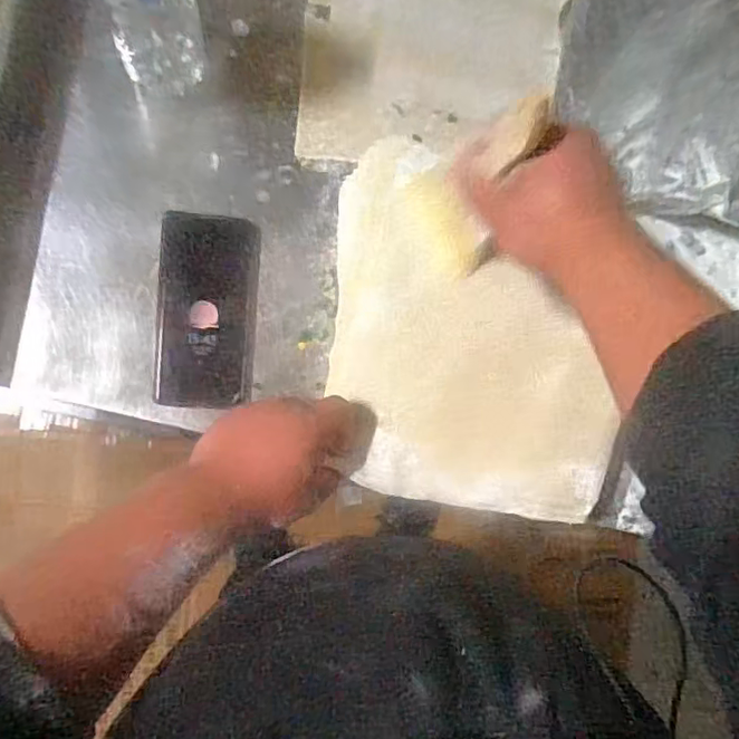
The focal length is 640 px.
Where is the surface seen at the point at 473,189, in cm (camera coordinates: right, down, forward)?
(7.0, -11.6, 43.3)

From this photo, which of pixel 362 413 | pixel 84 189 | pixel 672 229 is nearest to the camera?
pixel 362 413

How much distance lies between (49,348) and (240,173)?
0.219 meters

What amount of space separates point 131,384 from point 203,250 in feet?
0.426

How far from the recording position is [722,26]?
0.661 metres

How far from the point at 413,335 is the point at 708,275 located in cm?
34.8

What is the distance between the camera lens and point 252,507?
0.407 metres

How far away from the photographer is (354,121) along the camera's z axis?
0.594 meters

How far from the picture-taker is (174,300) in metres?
0.543

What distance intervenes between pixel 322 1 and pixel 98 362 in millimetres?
371

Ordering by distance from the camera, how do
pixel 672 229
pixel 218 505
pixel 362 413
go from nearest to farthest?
pixel 218 505
pixel 362 413
pixel 672 229

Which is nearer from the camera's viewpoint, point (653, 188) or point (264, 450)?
point (264, 450)

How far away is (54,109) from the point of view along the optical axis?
1.803ft

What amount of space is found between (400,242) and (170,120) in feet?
0.735

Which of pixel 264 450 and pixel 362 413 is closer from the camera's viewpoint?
pixel 264 450

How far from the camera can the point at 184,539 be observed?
1.220 feet

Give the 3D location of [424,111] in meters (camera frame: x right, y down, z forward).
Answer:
(0.052, -0.233, 0.610)

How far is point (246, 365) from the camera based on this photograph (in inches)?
21.94

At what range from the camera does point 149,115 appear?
56.1 cm

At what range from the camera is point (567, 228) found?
15.86 inches

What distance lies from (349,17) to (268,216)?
7.50 inches

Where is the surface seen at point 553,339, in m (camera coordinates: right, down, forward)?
(0.154, -0.022, 0.533)
